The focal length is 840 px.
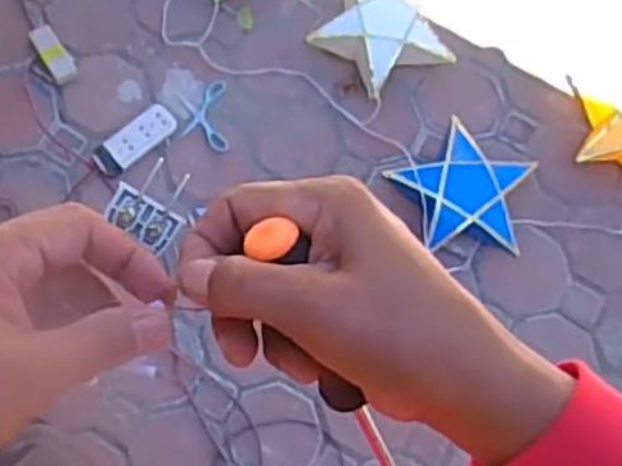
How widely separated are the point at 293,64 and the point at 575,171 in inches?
21.84

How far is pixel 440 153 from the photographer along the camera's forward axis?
1.597 metres

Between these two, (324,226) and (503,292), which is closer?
(324,226)

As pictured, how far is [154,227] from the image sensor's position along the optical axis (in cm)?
33.5

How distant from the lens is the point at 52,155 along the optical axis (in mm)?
1467

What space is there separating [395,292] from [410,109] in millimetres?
1339

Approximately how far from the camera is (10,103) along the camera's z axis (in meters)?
1.465

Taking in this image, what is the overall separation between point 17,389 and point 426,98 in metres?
1.422

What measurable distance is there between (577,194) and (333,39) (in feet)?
1.739

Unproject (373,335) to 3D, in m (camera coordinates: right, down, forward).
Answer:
(0.020, 0.037, 0.320)

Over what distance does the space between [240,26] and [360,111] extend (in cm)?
28.0

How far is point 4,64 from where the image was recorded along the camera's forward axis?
150.3cm

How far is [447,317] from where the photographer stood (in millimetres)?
310

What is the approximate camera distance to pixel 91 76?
1514mm

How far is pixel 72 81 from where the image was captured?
1.502 meters

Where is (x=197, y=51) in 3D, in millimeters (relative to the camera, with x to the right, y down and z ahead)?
(-224, -347, 1573)

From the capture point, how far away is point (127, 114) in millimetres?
1519

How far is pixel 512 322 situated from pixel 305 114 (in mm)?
535

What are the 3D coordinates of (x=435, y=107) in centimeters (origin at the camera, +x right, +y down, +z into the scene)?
(21.8, -24.0, 163.9)
